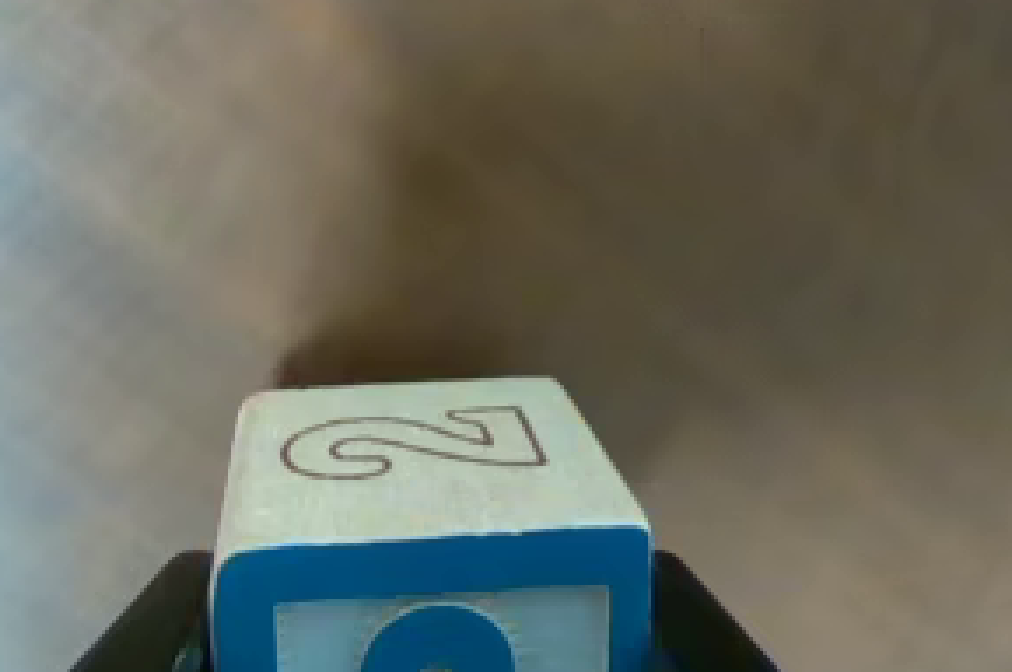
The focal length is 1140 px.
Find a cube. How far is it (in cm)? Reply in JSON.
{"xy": [428, 600], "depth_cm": 7.6}
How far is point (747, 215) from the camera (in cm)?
11.2
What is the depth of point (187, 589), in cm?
8.4
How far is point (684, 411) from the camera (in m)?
0.116
